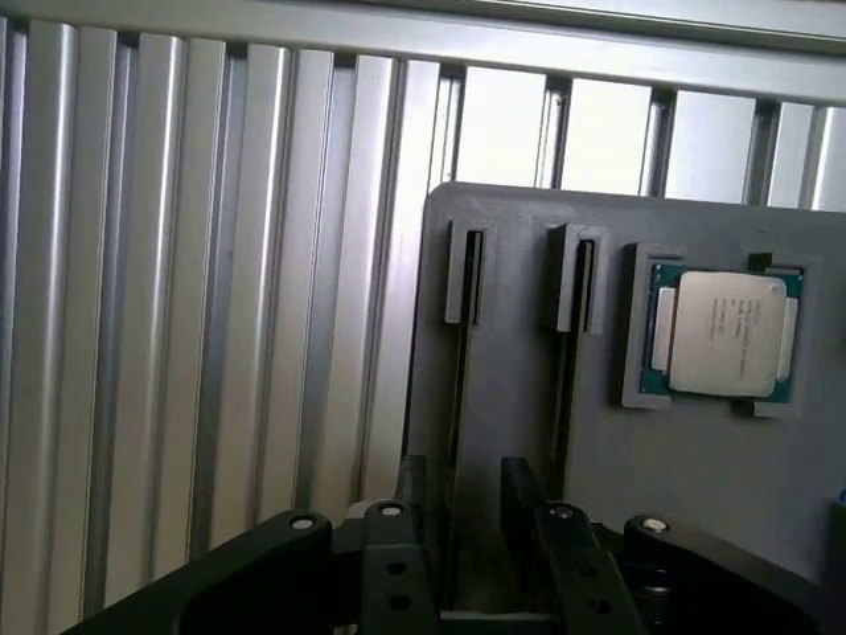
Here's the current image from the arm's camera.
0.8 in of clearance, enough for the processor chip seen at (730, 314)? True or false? false
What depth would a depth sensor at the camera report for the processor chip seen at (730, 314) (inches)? 7.0 in
